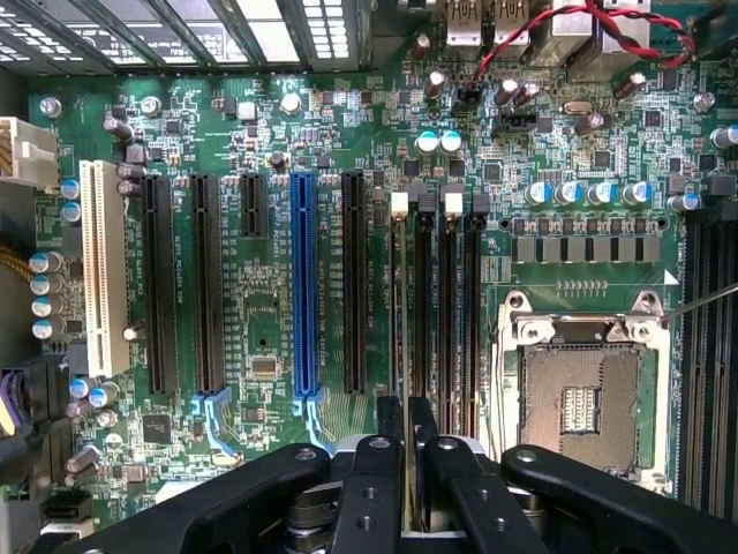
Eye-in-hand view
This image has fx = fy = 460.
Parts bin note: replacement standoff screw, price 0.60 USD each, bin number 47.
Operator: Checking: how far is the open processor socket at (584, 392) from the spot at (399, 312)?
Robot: 0.086 metres
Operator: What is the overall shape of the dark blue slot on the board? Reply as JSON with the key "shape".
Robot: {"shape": "long thin rectangle"}
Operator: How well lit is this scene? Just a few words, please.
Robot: Brightly and clearly lit
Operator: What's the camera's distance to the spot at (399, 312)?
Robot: 0.191 metres
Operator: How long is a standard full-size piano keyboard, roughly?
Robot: A full-size 88-key piano keyboard is roughly 1.2 metres long.
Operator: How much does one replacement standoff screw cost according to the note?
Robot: One replacement standoff screw costs 0.60 USD.
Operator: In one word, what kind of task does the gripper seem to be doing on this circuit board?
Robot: Assembly
